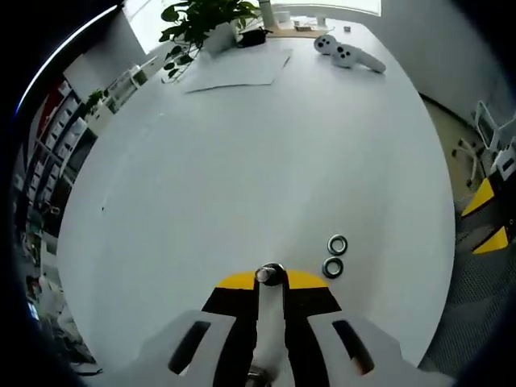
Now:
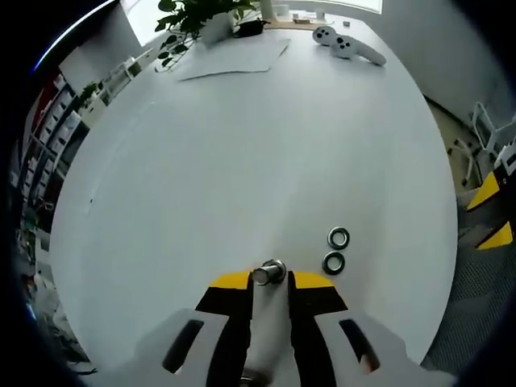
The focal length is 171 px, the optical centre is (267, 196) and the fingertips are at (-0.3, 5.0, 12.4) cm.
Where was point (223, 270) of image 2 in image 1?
[231, 271]
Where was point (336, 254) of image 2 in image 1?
[335, 259]
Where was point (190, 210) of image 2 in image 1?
[201, 218]
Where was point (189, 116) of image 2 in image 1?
[198, 129]
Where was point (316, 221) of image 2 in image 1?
[319, 227]
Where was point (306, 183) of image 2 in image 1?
[309, 192]
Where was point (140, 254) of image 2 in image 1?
[152, 259]
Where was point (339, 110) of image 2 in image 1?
[340, 120]
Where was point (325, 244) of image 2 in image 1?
[325, 250]
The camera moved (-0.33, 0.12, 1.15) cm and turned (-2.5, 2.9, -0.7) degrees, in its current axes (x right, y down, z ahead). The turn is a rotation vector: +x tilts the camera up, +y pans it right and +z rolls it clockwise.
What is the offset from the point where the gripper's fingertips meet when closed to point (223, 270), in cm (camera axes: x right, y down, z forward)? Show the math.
In image 1: (231, 271)
Lens distortion: small
With the camera's turn undone = (231, 271) rotated by (2.5, -2.9, 0.7) degrees = (222, 263)
Disparity in y = 263 - 270 = -7 px, too small to triangulate
Depth by eye ~ 13.6 cm
Right of the camera ~ -3.9 cm
Down from the camera ~ 6.5 cm
Offset = (right, down, depth) - fingertips = (-3.9, 6.5, 13.6) - (-0.3, 5.0, 12.4) = (-3.6, 1.5, 1.2) cm
Between the fingers? maybe
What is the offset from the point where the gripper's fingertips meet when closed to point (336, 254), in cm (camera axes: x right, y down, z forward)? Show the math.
In image 1: (335, 259)
Lens distortion: too large to triangulate
Depth by eye ~ 12.6 cm
Right of the camera ~ 5.6 cm
Down from the camera ~ 4.7 cm
Offset = (right, down, depth) - fingertips = (5.6, 4.7, 12.6) - (-0.3, 5.0, 12.4) = (5.9, -0.3, 0.2) cm
Between the fingers? no
